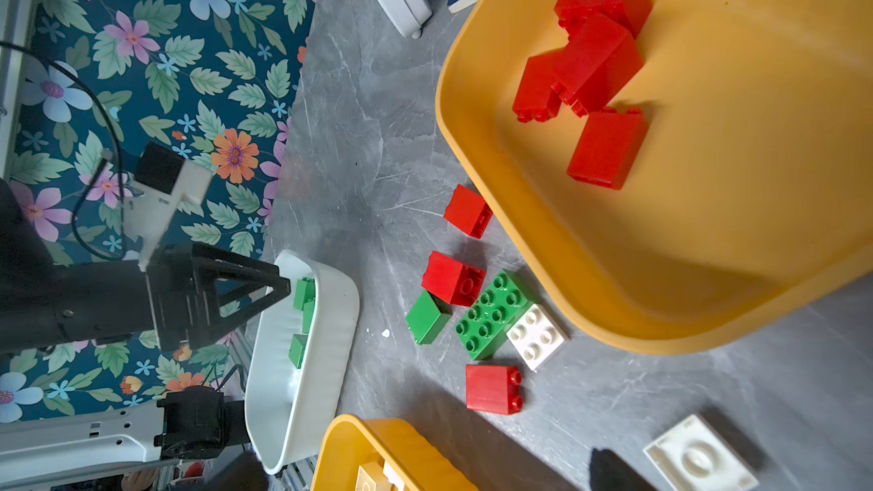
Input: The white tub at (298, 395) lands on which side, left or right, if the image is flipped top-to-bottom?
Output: left
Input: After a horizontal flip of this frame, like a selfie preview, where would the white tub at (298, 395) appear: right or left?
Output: right
